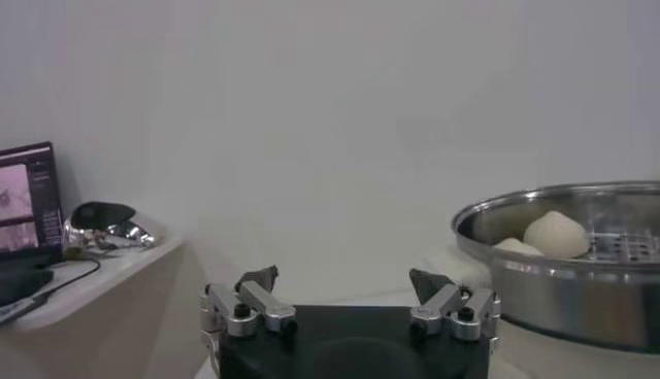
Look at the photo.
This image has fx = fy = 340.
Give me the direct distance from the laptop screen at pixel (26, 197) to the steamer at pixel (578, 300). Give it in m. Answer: 0.988 m
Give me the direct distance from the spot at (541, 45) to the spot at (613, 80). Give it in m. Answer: 0.149 m
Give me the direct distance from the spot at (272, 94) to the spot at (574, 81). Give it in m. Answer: 0.598 m
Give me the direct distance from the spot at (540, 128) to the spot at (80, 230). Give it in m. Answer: 0.947 m
